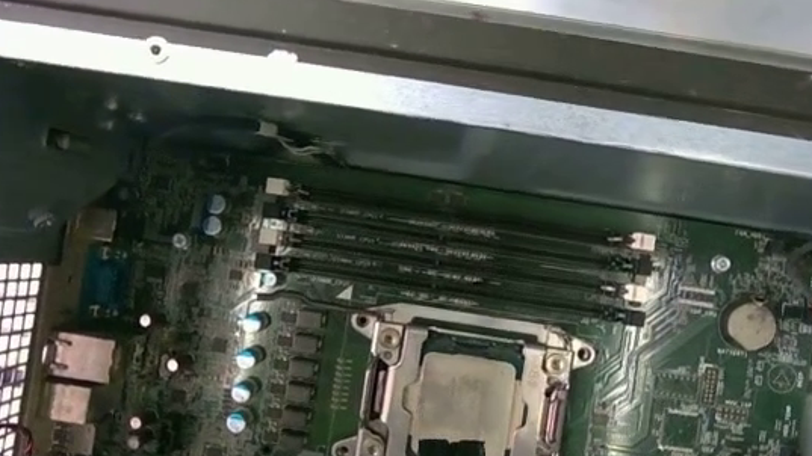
Set the gripper width for the coin battery located at (750, 322): how wide is it? A rough figure will do. -> 1 inch
Depth estimate for the cpu cover located at (381, 385), please. A rough figure will do. -> 10 inches
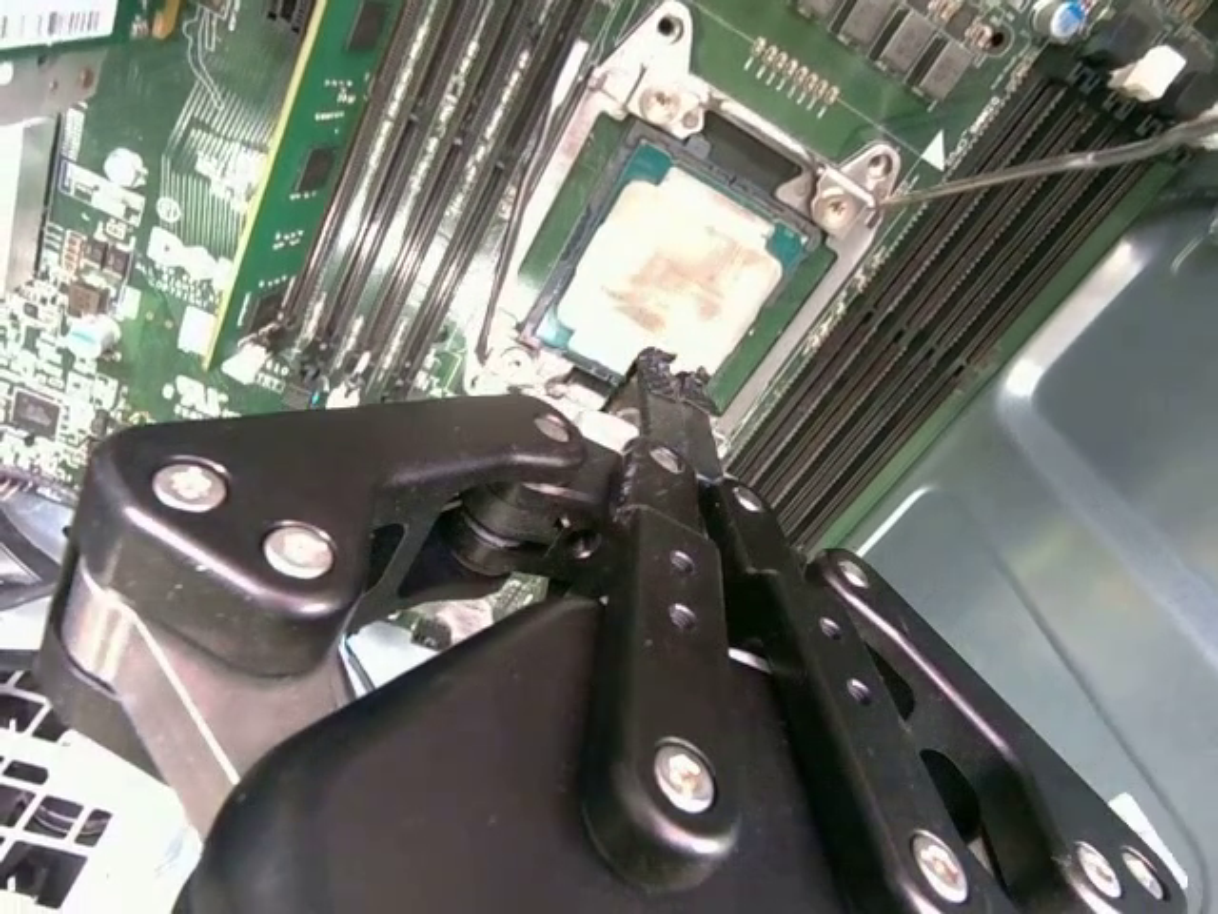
Depth estimate for the cpu located at (678, 278), please. A rough figure will do. -> 7 inches
